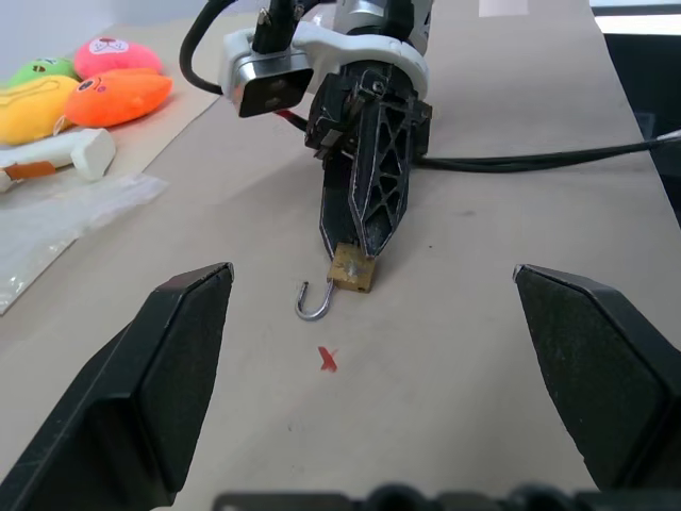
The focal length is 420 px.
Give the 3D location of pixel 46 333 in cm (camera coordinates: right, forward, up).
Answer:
(-17.0, 23.9, -4.5)

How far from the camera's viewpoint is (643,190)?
9.45 inches

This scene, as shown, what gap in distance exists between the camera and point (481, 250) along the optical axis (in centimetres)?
22.7

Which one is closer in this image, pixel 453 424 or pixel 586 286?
pixel 586 286

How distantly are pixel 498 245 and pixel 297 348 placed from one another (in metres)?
0.12

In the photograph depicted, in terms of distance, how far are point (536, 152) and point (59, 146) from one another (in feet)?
1.29

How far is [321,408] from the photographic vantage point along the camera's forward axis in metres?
0.18

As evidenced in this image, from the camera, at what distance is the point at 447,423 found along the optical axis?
164 millimetres

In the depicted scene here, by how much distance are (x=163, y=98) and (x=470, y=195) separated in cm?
36.4

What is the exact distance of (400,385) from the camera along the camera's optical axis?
18.1 cm

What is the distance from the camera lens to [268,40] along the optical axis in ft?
0.65

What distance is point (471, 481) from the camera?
145 mm

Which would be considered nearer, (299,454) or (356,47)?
(299,454)

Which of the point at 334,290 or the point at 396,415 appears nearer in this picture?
the point at 396,415

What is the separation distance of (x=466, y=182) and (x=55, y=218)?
296 millimetres

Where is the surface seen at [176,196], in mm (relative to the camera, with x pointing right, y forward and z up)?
(-125, 320, 46)

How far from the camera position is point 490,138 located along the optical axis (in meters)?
0.30
